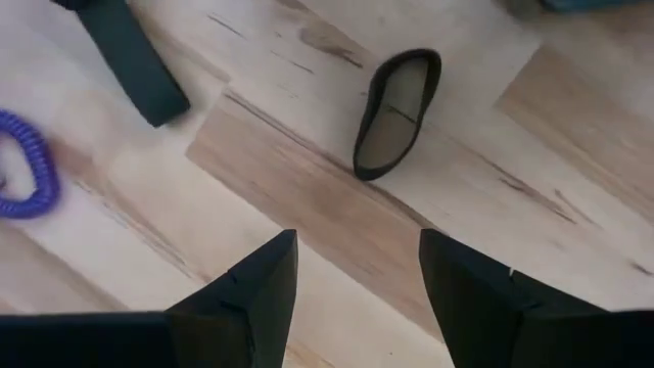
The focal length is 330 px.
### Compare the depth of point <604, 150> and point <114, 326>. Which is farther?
point <604, 150>

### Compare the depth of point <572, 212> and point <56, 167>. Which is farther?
point <56, 167>

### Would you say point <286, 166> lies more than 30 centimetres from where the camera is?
nope

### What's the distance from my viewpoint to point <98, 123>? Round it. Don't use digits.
sixteen centimetres

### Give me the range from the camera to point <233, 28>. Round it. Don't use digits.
fourteen centimetres

